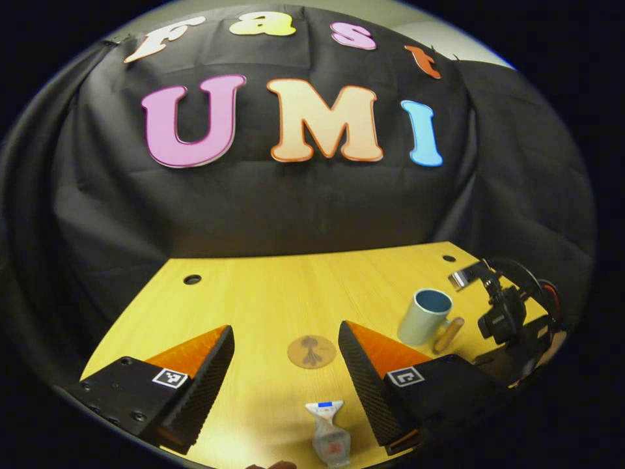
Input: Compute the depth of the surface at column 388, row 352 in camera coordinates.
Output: 0.095 meters
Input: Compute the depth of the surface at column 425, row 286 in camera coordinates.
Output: 0.471 meters
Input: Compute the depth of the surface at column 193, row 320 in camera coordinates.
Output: 0.329 meters
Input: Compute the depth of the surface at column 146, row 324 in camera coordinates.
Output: 0.282 meters
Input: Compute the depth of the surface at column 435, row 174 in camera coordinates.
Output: 0.640 meters
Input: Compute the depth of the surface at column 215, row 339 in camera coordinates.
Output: 0.104 meters
